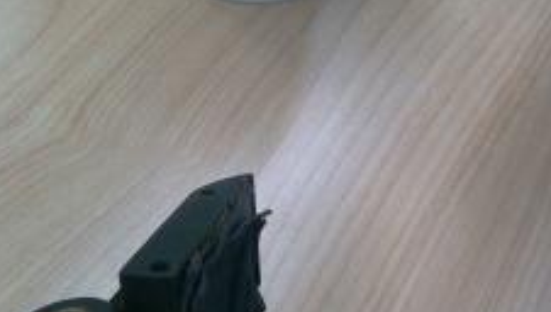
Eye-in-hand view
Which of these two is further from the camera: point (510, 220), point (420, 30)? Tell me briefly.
That's point (420, 30).

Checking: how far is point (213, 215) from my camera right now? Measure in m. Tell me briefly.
It's about 0.09 metres away.

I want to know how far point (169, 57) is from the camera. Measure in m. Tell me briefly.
Estimated at 0.21 metres.

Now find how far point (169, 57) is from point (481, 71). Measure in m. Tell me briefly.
Estimated: 0.13 metres.

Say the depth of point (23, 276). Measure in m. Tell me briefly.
Looks like 0.17 metres.

